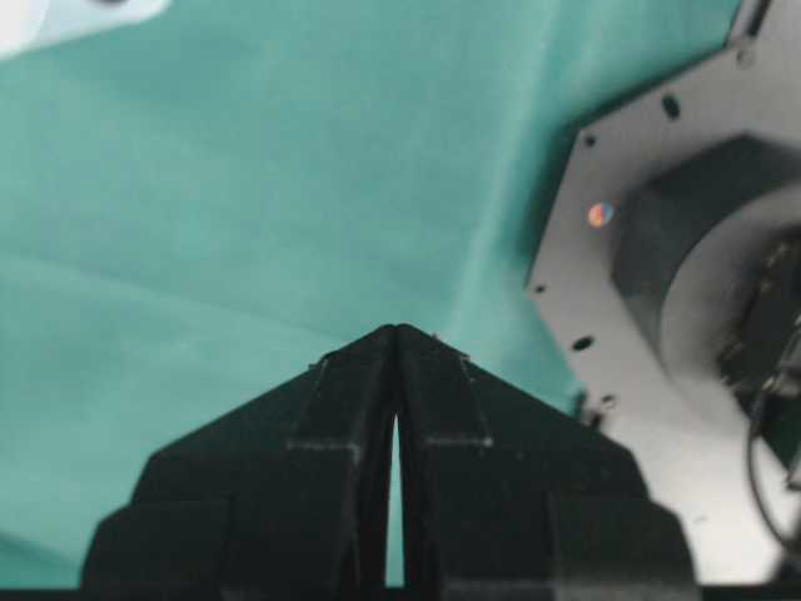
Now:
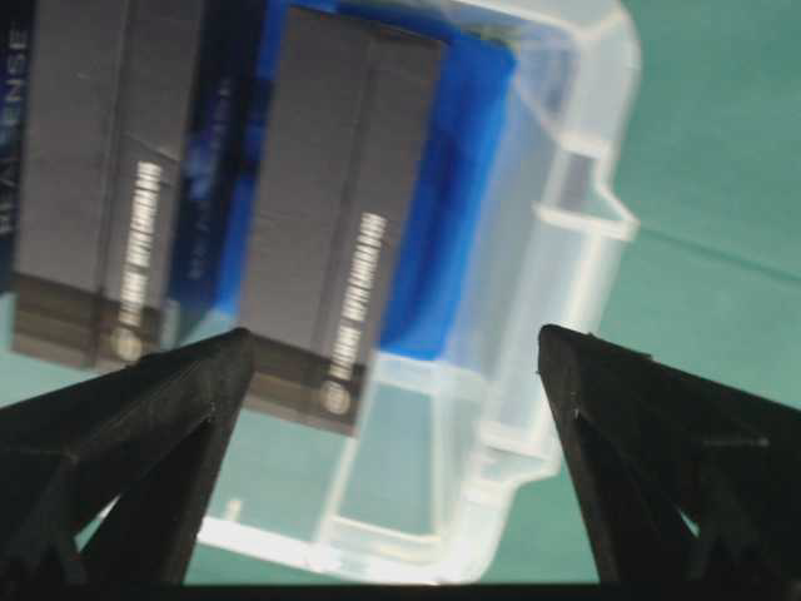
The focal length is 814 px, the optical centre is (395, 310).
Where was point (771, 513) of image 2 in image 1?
on the gripper
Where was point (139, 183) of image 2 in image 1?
out of view
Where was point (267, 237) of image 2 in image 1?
out of view
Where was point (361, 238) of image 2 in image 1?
out of view
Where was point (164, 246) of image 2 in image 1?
out of view
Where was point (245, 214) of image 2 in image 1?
out of view
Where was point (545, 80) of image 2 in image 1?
out of view
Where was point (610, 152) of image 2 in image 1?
out of view
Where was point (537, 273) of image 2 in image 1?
out of view
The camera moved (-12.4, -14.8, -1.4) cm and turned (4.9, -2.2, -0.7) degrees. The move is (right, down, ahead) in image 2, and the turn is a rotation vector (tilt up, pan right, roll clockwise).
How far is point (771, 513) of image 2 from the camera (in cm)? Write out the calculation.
In image 1: it moves with the camera, so can't triangulate
Depth by eye: about 7.9 cm
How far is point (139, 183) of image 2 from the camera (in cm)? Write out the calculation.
In image 1: out of view, so can't triangulate
Depth by eye: about 27.7 cm
